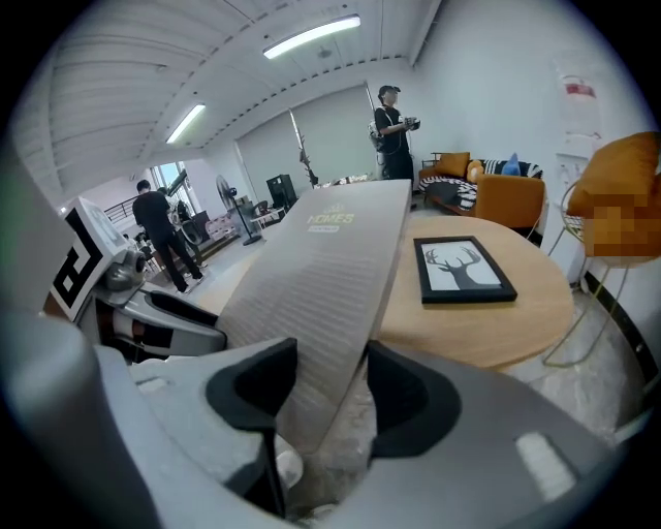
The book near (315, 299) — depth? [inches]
From the lens, the book near (315, 299) is about 4.5 in away.
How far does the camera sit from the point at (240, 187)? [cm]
The camera is separated from the point at (240, 187) by 395.2 cm.
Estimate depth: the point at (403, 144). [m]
In this image, the depth of the point at (403, 144) is roughly 1.611 m.
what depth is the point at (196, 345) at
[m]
The point at (196, 345) is at a depth of 0.106 m.
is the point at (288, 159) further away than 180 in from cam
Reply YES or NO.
NO.
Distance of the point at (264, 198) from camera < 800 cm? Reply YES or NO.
YES.
